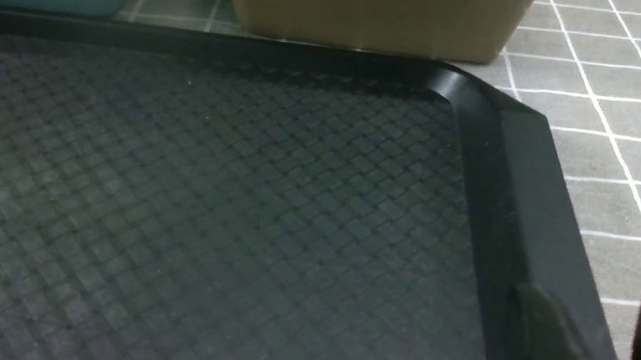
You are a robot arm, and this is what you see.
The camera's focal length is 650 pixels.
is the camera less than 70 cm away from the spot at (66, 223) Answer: Yes
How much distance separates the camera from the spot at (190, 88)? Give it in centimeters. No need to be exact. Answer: Looks like 35 cm.
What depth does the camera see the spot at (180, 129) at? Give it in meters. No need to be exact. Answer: I'd estimate 0.33 m.
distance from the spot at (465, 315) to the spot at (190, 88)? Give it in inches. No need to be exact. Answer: It comes to 7 in.
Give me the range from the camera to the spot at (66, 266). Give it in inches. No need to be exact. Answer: 10 in or so.
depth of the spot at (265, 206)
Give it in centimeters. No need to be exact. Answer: That's 29 cm.
